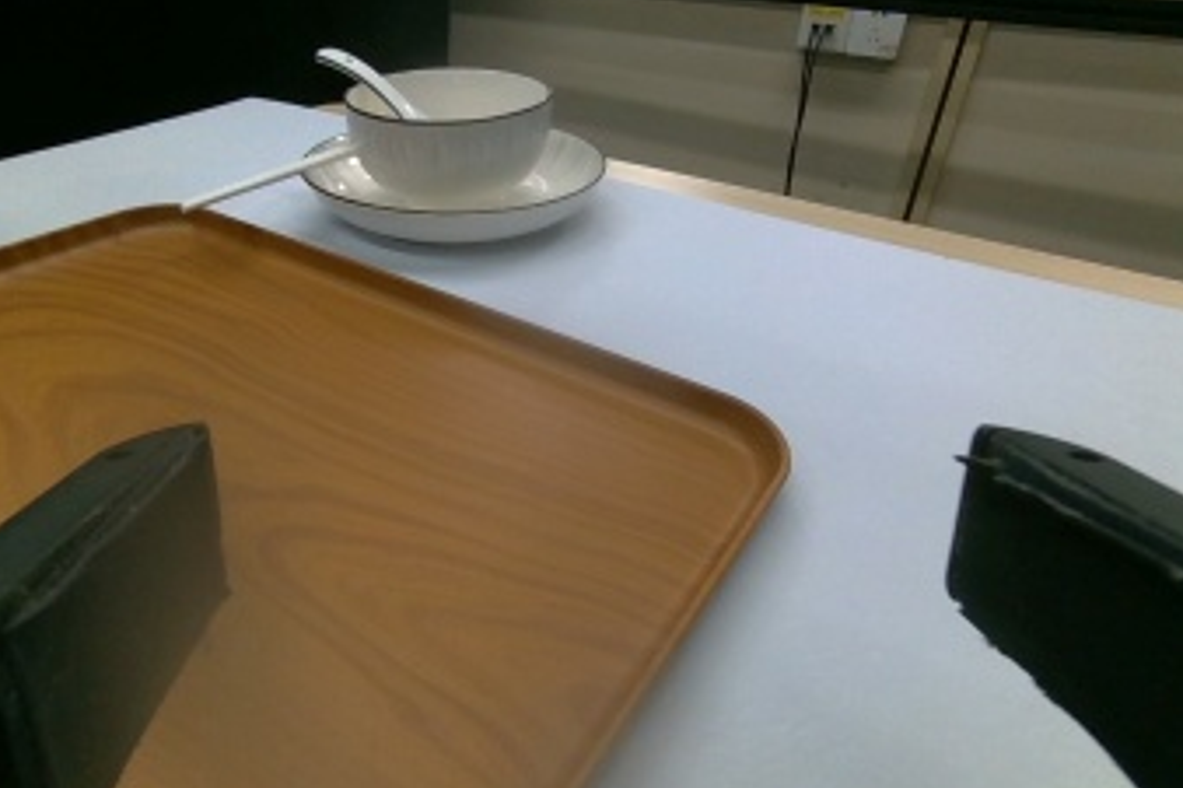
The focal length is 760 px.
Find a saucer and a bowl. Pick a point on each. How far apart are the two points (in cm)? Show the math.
Saucer: at (505, 215), depth ≈ 39.3 cm
Bowl: at (467, 152), depth ≈ 39.1 cm
Offset in the image plane ≈ 3.8 cm
Depth offset = 39.3 - 39.1 = 0.2 cm
Straight-line distance = √(offset in the image plane² + depth offset²) = √(3.8² + 0.2²) = 3.8 cm
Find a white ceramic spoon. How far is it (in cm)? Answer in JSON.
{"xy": [337, 57], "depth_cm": 43.9}
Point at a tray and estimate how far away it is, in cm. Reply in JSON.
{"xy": [495, 495], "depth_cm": 25.0}
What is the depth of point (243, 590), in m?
0.22
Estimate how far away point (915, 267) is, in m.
0.41
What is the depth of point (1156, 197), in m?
1.25
